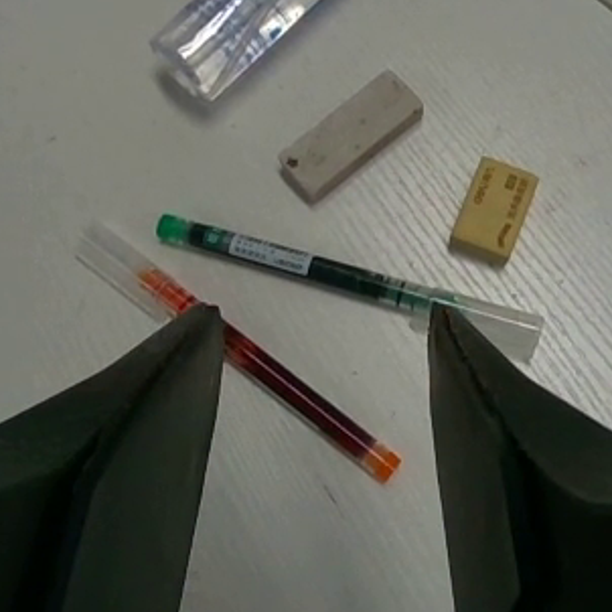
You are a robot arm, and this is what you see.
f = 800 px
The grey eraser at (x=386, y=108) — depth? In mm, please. I'd say 295 millimeters.
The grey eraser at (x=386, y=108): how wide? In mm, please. The grey eraser at (x=386, y=108): about 22 millimeters.
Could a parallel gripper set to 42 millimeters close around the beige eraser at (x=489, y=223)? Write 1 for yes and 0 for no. 1
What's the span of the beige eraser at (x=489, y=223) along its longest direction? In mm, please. Looks like 34 millimeters.
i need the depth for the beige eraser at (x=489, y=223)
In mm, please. Maybe 278 millimeters.
